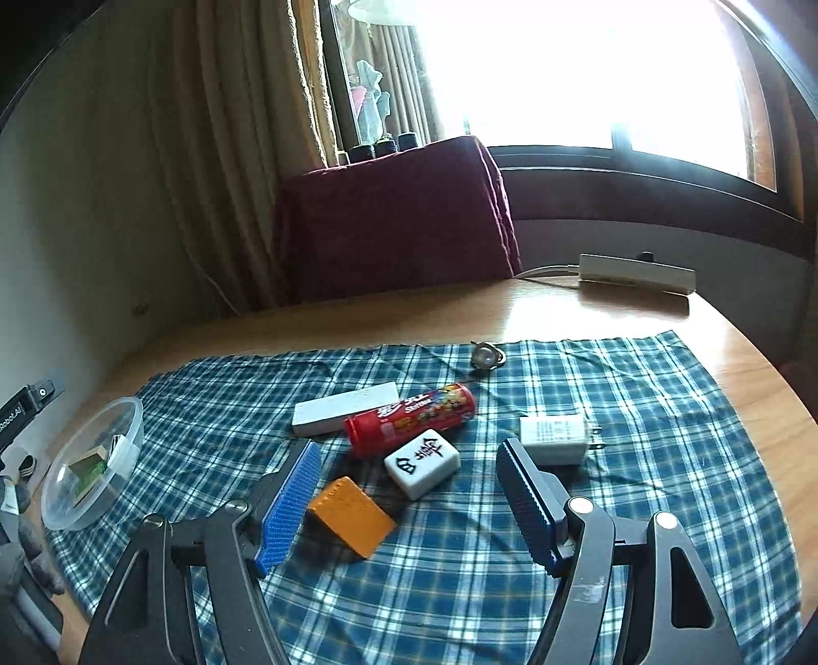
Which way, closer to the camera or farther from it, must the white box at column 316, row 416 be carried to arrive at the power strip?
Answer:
farther
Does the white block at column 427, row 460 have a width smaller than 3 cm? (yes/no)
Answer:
no
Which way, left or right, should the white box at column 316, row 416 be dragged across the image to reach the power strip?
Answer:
right
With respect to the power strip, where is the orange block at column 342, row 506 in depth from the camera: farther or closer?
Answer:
closer
